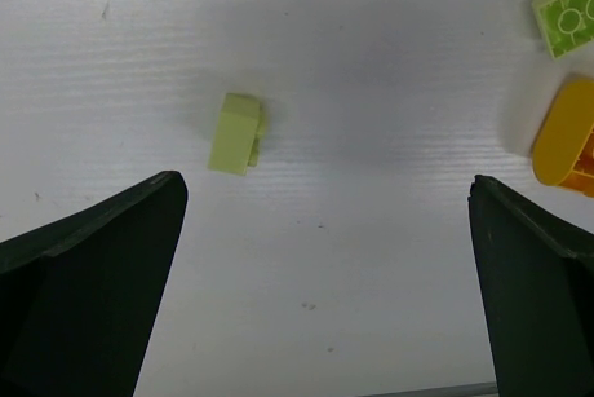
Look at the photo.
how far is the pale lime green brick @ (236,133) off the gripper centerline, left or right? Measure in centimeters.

4.5 to the left

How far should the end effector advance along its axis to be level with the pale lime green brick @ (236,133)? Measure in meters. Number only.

0.075

